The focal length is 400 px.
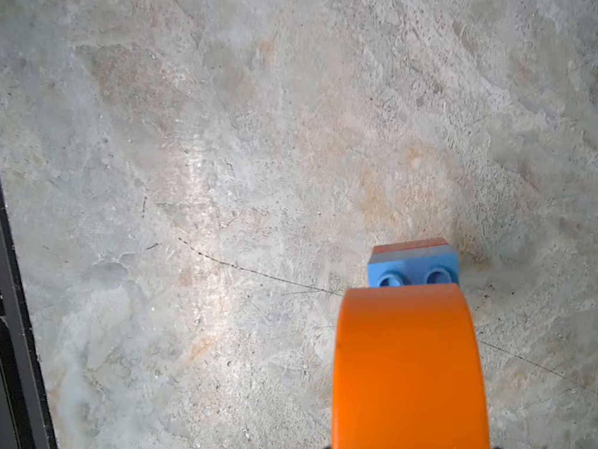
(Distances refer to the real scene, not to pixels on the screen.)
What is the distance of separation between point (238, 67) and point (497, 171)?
0.546 feet

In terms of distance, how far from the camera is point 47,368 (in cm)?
29.4

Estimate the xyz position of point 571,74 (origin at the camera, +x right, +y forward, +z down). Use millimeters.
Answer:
(167, 217, -88)

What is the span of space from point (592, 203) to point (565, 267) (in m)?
0.043

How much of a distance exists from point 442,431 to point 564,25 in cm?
24.8

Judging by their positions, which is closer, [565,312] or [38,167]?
[565,312]

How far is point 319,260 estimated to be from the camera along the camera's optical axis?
0.256m

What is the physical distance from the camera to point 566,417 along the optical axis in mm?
231

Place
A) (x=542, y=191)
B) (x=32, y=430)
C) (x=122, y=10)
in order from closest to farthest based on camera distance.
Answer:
1. (x=542, y=191)
2. (x=122, y=10)
3. (x=32, y=430)

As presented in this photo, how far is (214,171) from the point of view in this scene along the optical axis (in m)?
0.264

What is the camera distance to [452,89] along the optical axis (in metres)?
0.232

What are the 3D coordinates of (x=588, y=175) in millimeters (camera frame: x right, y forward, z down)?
(183, 219, -30)

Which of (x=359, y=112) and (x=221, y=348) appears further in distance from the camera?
(x=221, y=348)

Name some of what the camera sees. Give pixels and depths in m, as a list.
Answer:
- orange round-topped brick (410, 388): 0.078 m

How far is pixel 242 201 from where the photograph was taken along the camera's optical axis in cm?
26.2

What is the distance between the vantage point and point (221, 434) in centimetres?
27.7

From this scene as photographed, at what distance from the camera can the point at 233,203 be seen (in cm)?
26.3

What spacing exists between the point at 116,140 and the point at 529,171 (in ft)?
0.821
